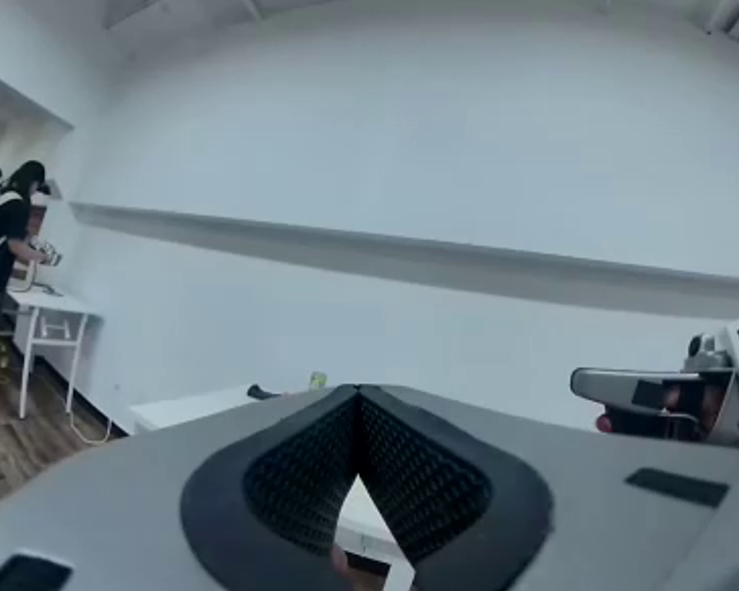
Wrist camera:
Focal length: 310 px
Estimate the distance between the camera and the spot at (181, 256). Roughly is fine. Answer in a sentence.
Answer:
I'd estimate 5 feet.
What's the 3D distance the spot at (244, 303) to the spot at (524, 311)? Roughly is fine. Tell me briefly.
Answer:
Best guess: 4 feet.
Give me the depth of the spot at (490, 143). Roughly is fine. Answer in a sentence.
Answer:
It's about 4 feet away.
Could you estimate how far the spot at (244, 303) is from the camera? Roughly is fine. Answer in a sentence.
Answer:
The camera is 5 feet from the spot at (244, 303).
Of the spot at (130, 346) and the spot at (478, 309), which has the smaller depth? Tell me briefly.
Answer:
The spot at (478, 309).
What is the distance between the camera and the spot at (512, 126)? Roughly is fine. Answer in a sentence.
Answer:
It's 4 feet away.
If I'm looking through this camera, how far away is the spot at (524, 311)? Roughly is fine. Answer in a sentence.
Answer:
That's 4 feet.
What's the distance between the spot at (478, 309) and the spot at (181, 256)? Roughly is fine. Tell me briefly.
Answer:
Close to 5 feet.
